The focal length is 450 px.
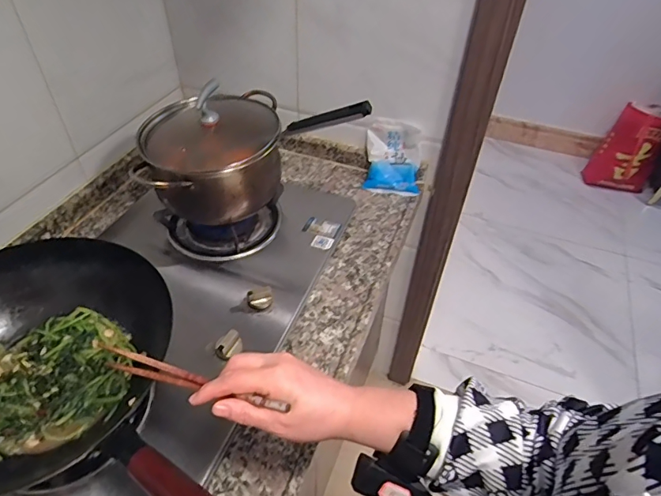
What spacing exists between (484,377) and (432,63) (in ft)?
4.06

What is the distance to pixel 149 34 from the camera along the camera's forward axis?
1.00 m

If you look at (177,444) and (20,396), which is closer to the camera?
(20,396)

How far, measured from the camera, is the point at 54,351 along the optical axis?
1.847 ft

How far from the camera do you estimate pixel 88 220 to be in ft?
2.92

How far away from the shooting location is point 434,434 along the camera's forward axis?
0.40 metres

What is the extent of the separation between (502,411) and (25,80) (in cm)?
83.6

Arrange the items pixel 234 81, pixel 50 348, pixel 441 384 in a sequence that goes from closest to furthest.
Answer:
pixel 50 348, pixel 234 81, pixel 441 384

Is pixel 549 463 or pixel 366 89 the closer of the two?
pixel 549 463

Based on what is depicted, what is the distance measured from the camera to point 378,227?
90.2 cm

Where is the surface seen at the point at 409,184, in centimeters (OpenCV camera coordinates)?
(17.2, -13.9, 99.2)

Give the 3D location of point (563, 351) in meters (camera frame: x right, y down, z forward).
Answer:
(0.915, 0.404, 1.800)

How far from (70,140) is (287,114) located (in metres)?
0.45

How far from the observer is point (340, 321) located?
73.3cm

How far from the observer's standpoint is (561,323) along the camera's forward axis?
75.40 inches

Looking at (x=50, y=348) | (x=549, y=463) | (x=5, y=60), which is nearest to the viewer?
(x=549, y=463)

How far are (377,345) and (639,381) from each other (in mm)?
1022

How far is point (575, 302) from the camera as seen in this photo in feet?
6.65

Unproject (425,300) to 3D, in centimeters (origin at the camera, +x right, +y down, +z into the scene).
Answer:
(27.6, 15.3, 132.6)

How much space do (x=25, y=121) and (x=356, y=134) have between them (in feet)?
2.07

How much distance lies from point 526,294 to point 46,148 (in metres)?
1.90

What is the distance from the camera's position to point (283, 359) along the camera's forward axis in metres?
0.41

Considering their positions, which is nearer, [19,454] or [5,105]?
[19,454]
